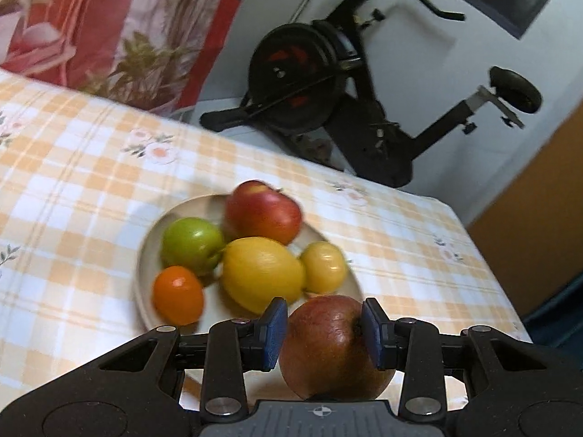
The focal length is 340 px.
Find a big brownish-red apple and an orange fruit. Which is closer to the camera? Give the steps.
Big brownish-red apple: pixel (257, 210), depth ≈ 27.2 cm
Orange fruit: pixel (176, 288), depth ≈ 20.7 cm
Compare the depths: 20.7 < 27.2
Closer to the camera: orange fruit
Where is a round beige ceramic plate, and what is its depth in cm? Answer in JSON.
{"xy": [220, 308], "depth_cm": 24.9}
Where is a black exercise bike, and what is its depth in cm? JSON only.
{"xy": [301, 67], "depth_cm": 123.7}
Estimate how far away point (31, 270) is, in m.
0.18
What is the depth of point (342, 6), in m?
1.09
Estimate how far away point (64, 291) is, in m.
0.19
